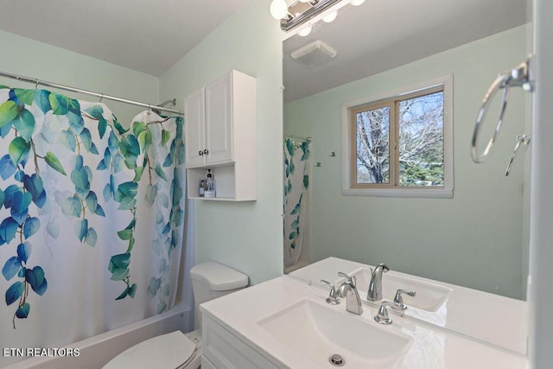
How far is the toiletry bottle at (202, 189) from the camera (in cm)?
173.7
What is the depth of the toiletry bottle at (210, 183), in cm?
169.6
